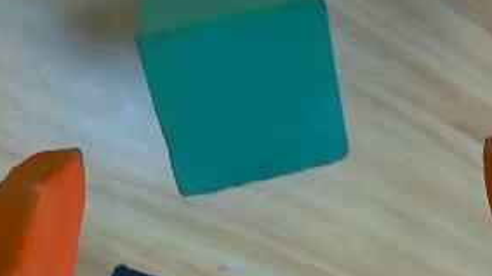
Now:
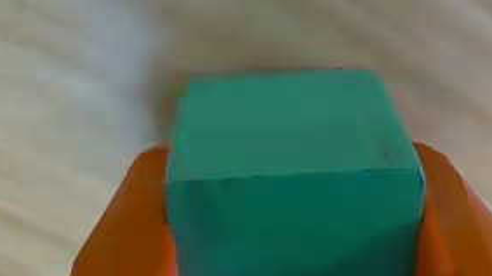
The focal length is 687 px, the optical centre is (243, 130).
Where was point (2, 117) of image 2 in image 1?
out of view
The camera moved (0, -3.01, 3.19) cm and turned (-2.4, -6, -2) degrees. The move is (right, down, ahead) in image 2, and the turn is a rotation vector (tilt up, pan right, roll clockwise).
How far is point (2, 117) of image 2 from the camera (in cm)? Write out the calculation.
Same point in image 1: out of view, so can't triangulate
Depth by eye: about 15.1 cm
